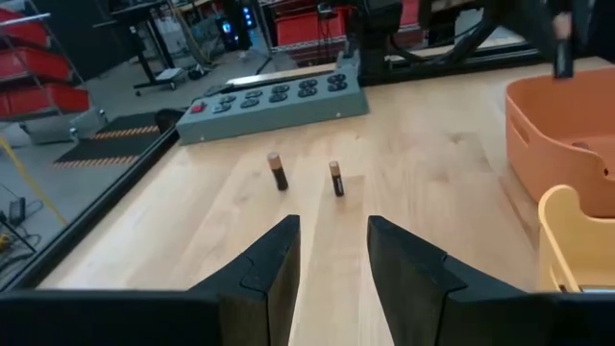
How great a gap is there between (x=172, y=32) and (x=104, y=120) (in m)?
1.930

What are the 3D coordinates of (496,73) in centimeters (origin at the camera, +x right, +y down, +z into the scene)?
(33.3, -18.4, 55.1)

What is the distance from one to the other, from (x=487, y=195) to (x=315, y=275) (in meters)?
0.194

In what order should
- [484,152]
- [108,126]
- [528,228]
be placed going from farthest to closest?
1. [108,126]
2. [484,152]
3. [528,228]

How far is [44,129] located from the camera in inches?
137.58

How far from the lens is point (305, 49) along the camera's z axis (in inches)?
104.18

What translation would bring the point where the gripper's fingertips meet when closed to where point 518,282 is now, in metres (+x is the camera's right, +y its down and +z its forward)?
(0.152, 0.063, 0.129)

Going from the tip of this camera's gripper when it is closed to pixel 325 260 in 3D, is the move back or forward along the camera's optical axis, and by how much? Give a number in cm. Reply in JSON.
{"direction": "forward", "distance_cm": 18.5}

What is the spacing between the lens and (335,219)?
0.336 meters

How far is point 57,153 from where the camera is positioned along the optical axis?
3203 mm

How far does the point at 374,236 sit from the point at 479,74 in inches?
22.98

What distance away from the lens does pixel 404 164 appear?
15.34 inches

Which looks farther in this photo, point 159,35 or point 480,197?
point 159,35

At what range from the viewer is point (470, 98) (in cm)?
49.6

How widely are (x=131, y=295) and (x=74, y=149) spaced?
4.010 metres

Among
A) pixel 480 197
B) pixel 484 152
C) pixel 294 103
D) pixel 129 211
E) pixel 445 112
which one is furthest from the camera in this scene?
pixel 294 103

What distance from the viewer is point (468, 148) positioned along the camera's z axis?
38.8 centimetres

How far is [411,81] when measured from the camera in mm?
600

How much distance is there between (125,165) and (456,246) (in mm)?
2882

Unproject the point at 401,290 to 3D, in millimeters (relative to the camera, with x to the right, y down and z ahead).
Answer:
(23, 29, 78)

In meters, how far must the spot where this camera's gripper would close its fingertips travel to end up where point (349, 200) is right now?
0.250

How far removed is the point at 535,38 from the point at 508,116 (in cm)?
8.1

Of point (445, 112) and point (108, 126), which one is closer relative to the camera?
point (445, 112)

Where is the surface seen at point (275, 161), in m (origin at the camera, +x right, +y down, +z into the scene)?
(-0.041, -0.017, 0.372)

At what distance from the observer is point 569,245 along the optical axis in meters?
0.219

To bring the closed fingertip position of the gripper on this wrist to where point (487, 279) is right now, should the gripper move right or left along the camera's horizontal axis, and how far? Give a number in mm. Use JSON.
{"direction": "right", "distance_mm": 26}

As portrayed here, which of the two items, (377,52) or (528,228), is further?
(377,52)
